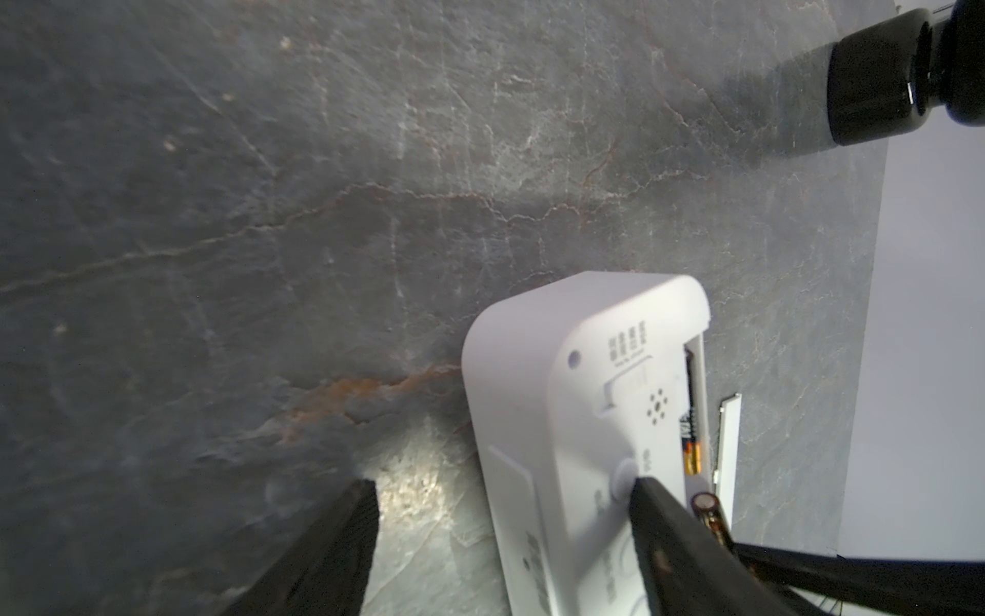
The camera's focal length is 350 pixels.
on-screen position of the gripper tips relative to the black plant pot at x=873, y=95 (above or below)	below
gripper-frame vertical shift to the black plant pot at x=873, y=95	104mm up
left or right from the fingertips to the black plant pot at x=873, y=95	right
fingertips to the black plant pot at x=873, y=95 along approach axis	272mm
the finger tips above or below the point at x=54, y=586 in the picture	above
